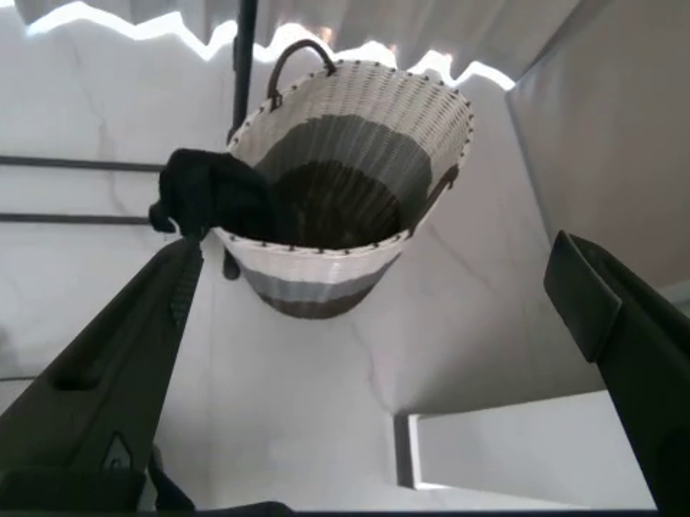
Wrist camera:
Query: Is the spot at (615, 104) more in the foreground than the spot at (674, 273)?
Result: no
Query: how far apart the spot at (276, 312) and the spot at (615, 104)
Tell me briefly.
Result: Somewhere around 1.04 m.
Query: What's the length of the vector from the spot at (440, 231) to the spot at (388, 151)? Tell me briefly.
Result: Around 0.35 m.
